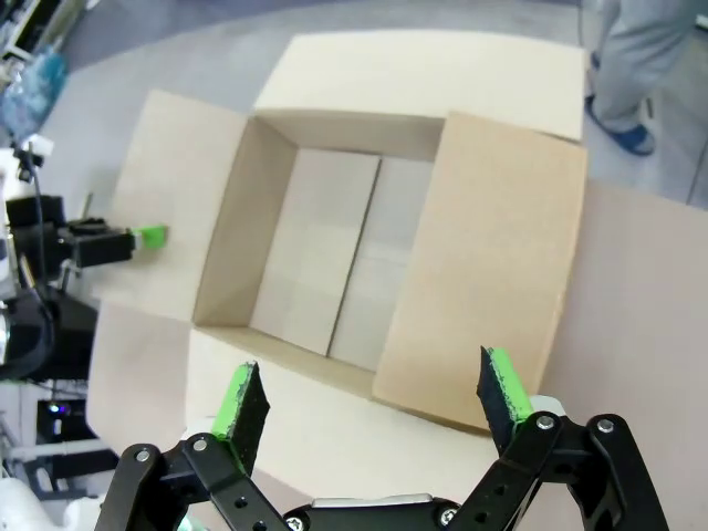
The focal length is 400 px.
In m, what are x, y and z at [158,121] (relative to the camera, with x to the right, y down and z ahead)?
(-0.245, -0.192, 0.438)

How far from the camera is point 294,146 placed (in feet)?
1.881

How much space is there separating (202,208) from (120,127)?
9.048ft

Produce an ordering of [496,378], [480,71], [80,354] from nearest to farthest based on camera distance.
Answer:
[496,378] → [480,71] → [80,354]

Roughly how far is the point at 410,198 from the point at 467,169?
16.9cm

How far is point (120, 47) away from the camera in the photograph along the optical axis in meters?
3.000

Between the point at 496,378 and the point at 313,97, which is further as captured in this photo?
the point at 313,97

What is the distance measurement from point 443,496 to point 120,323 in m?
0.718

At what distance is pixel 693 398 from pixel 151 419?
2.680 feet

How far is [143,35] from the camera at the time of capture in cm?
279.9

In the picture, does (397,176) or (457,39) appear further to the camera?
(397,176)

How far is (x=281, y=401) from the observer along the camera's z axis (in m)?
0.399

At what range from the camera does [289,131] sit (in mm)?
525

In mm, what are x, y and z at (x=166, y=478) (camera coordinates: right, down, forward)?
(-50, 54, 89)

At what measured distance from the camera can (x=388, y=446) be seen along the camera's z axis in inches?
13.34

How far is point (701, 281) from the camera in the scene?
0.313 m

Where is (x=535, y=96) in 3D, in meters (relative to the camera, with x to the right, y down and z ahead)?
(0.172, -0.169, 0.331)

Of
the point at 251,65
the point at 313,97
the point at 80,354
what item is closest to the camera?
the point at 313,97

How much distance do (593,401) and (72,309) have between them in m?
2.233

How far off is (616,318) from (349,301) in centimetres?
31.4

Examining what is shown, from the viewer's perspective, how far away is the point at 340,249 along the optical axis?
0.523 metres

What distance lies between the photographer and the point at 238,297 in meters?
0.541

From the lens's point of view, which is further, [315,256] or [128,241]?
[315,256]
